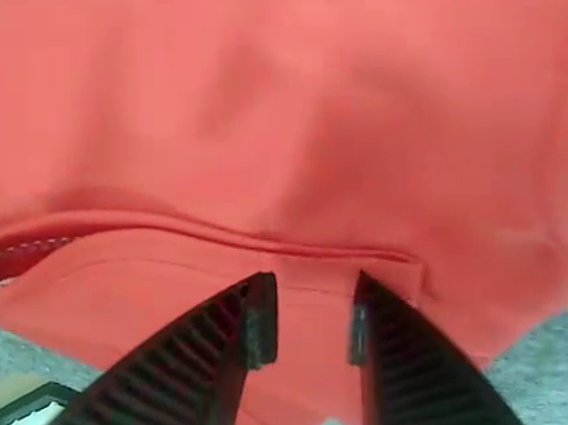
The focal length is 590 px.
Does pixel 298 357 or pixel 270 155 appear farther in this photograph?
pixel 298 357

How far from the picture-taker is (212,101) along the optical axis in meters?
0.111

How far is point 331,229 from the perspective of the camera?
12.5cm

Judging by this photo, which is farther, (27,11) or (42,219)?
(42,219)

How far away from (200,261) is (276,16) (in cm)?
6.2

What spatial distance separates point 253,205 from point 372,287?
0.030 metres

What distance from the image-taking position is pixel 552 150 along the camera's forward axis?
0.101 metres

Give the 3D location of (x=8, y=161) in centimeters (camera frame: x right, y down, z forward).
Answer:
(-5.9, -1.1, 13.2)

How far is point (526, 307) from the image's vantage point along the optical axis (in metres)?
0.123

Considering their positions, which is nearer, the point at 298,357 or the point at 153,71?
the point at 153,71

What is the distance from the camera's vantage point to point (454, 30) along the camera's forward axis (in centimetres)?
9.4

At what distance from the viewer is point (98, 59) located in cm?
11.1

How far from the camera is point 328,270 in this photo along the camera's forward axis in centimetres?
13.1

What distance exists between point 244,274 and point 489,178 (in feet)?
0.194

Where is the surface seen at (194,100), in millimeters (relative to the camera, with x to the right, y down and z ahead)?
(-17, -21, 112)

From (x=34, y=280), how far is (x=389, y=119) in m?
0.098

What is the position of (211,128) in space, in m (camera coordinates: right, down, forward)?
(-0.014, -0.016, 0.115)

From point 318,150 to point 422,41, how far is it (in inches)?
1.12

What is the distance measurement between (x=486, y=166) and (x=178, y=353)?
6.4 cm

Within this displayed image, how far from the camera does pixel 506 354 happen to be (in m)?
0.150

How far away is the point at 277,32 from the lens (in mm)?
100
